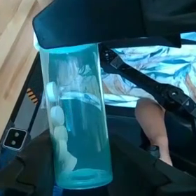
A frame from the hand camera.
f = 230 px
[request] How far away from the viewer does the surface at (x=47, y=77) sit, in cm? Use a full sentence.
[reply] In camera coordinates, the surface at (x=47, y=77) has a depth of 9.4 centimeters.
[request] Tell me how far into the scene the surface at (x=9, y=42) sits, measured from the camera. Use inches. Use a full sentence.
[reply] The camera is separated from the surface at (x=9, y=42) by 17.8 inches.
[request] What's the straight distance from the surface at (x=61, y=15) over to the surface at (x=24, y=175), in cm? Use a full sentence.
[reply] The surface at (x=61, y=15) and the surface at (x=24, y=175) are 5.6 centimeters apart.
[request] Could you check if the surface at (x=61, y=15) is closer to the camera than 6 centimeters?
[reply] no
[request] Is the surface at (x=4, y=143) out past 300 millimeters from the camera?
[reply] yes
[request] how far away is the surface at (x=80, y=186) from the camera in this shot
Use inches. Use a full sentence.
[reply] From the lens, the surface at (x=80, y=186) is about 3.4 inches away.
